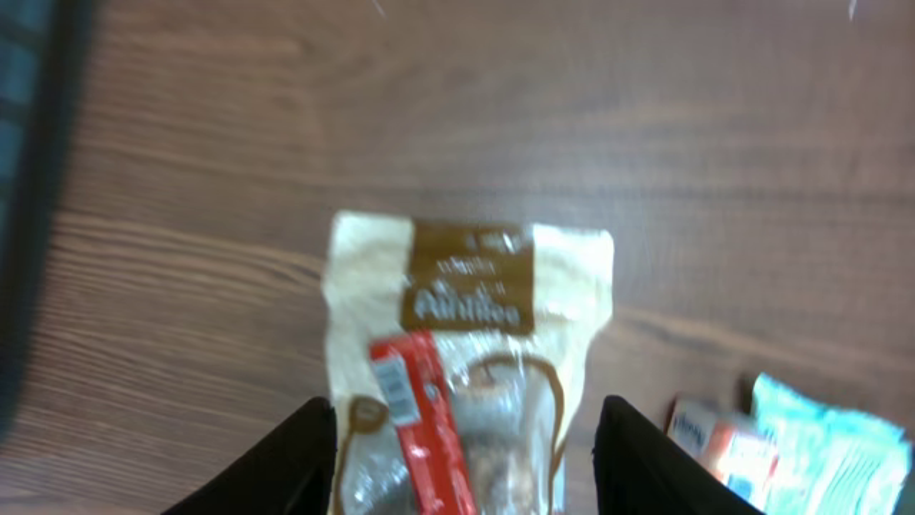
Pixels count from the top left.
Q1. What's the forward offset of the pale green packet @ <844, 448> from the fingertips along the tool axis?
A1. 9.6 cm

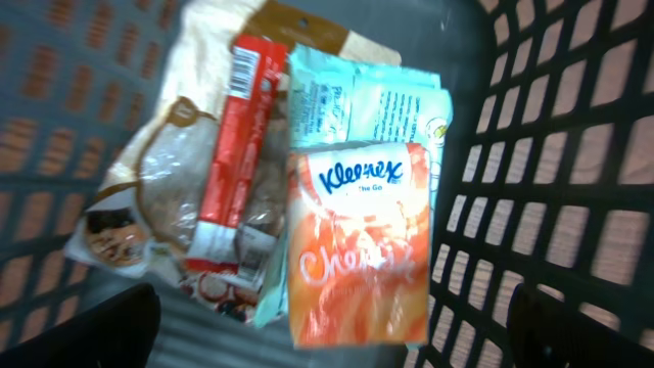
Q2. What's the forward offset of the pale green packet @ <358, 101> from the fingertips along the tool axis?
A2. 7.0 cm

